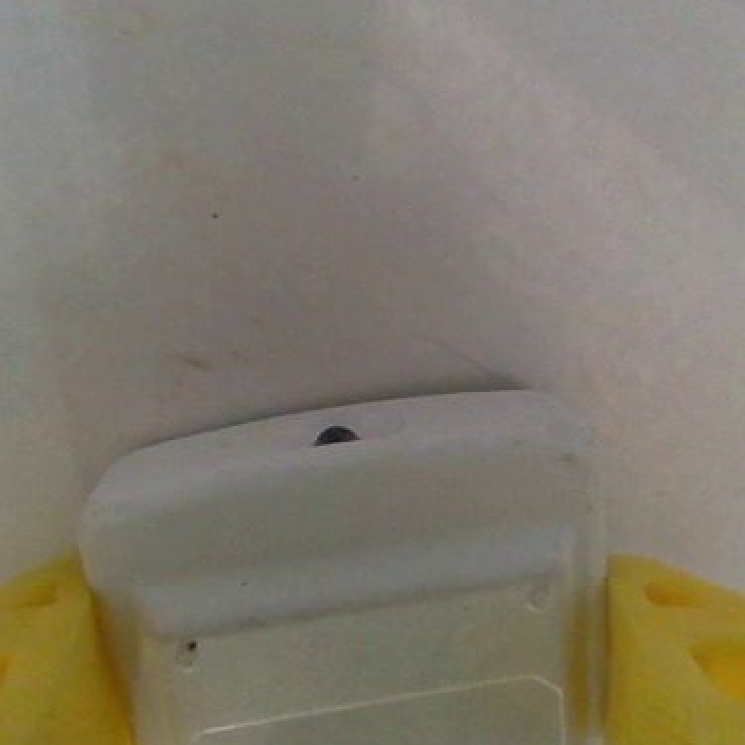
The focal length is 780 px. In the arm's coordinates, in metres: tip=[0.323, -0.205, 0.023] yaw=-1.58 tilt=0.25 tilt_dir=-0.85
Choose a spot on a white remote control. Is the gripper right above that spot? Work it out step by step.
White remote control: pixel (339, 512)
Where the gripper would land: (362, 602)
Offset right in the image ≈ -0.004 m
Offset up in the image ≈ 0.019 m
Image right, in the arm's axes = (cos(yaw), sin(yaw)) = (cos(-1.58), sin(-1.58)) = (-0.009, -1.000)
Image up, in the arm's axes = (-sin(yaw), cos(yaw)) = (1.000, -0.009)
Move = offset right * image right + offset up * image up = -0.004 * (-0.009, -1.000) + 0.019 * (1.000, -0.009) = (0.019, 0.004) m
New position = tip + move = (0.323, -0.205) + (0.019, 0.004) = (0.342, -0.201) m
Distance to move = sqrt(0.019^2 + 0.004^2) = 0.019 m
Lined up (within 0.02 m)? 0.019 < 0.02, so yes
